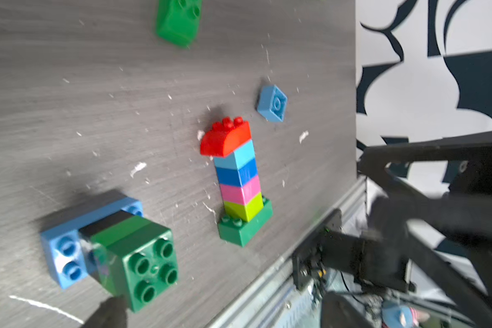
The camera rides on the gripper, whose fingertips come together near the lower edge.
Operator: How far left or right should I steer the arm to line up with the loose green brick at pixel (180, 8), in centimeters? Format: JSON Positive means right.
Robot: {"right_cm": -3.2}
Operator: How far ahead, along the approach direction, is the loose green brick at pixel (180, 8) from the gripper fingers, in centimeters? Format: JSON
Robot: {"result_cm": 19.1}
